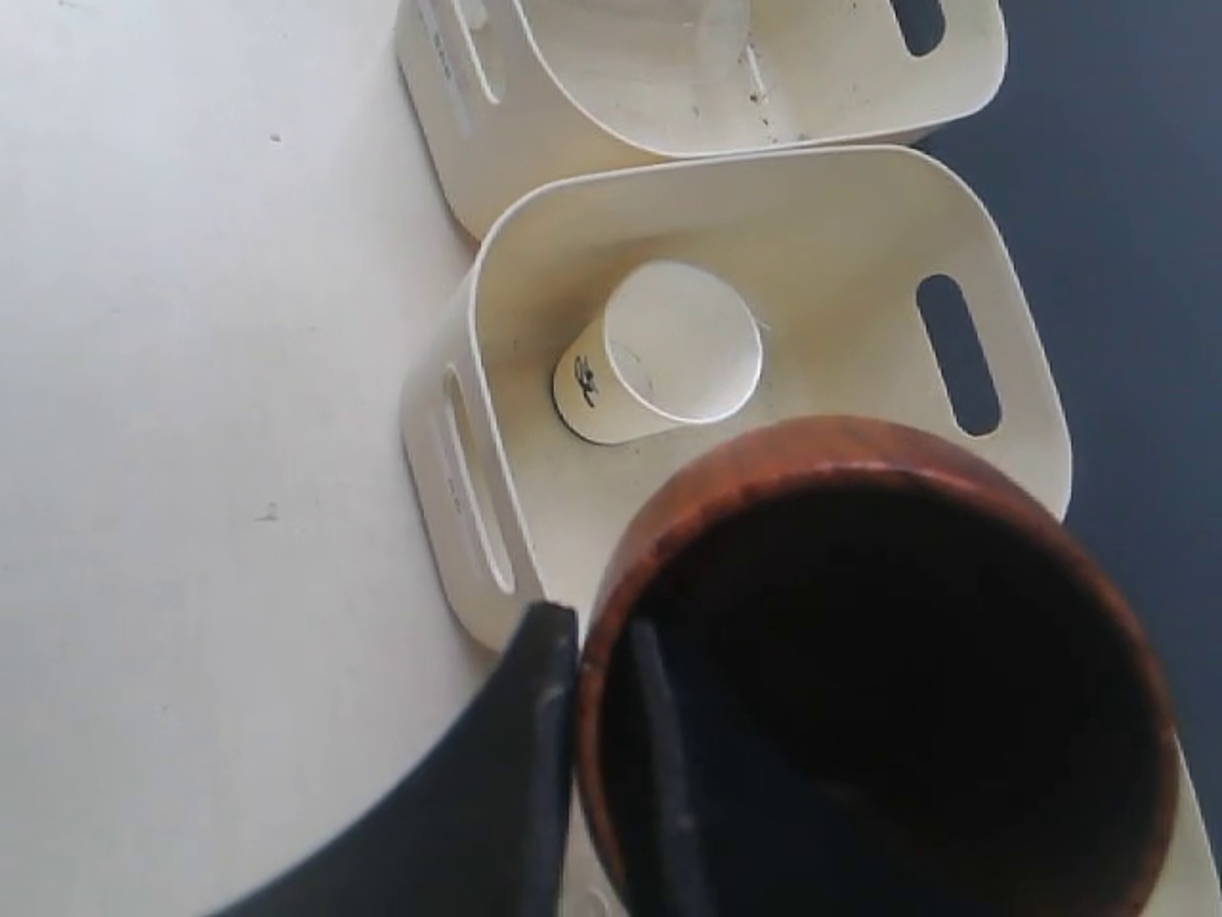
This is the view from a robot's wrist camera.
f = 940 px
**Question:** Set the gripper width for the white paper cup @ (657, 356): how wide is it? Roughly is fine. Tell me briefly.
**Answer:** Somewhere near 68 millimetres.

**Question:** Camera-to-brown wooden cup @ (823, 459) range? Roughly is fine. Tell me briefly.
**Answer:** Around 105 millimetres.

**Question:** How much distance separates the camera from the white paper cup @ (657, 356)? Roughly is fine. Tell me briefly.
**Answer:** Maybe 457 millimetres.

